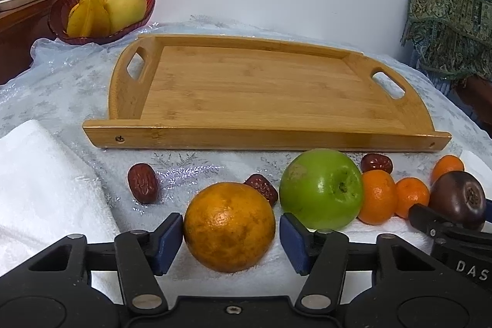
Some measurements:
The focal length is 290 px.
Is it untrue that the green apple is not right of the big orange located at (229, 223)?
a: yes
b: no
a: yes
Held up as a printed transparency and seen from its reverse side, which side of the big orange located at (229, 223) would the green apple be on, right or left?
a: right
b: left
b: left
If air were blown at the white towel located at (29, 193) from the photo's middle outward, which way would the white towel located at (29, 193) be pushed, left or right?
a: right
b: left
b: left
